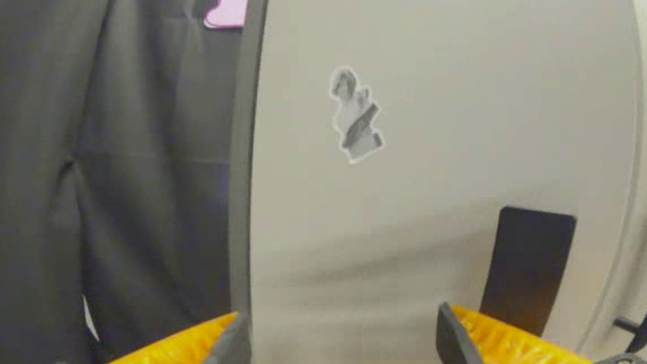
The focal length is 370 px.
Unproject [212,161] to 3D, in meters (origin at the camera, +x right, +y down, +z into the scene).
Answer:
(-0.265, -0.050, 0.828)

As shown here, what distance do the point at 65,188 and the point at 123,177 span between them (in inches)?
6.91

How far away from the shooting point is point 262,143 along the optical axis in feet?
0.95

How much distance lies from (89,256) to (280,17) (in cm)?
91.8

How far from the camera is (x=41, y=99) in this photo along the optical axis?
663mm

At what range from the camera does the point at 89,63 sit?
799 millimetres

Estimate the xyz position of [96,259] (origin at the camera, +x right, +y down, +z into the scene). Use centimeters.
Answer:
(-62.2, 26.3, 83.1)

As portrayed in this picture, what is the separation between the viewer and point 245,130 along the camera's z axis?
299 mm

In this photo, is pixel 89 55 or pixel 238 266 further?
pixel 89 55

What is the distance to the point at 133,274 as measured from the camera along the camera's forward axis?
0.85 m

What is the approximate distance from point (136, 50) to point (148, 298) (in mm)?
760

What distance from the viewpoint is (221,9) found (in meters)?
0.79

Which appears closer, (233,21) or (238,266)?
(238,266)

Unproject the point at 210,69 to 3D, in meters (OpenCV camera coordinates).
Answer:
(-0.281, -0.304, 0.808)

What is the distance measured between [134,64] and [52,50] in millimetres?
246

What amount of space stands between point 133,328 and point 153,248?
32.3 cm

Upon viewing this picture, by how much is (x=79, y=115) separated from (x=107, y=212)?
305mm

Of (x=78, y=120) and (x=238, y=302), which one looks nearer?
(x=238, y=302)

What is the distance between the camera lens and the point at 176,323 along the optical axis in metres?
0.89

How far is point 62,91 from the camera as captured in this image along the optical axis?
0.73 m

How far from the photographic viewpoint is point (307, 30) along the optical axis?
0.815ft
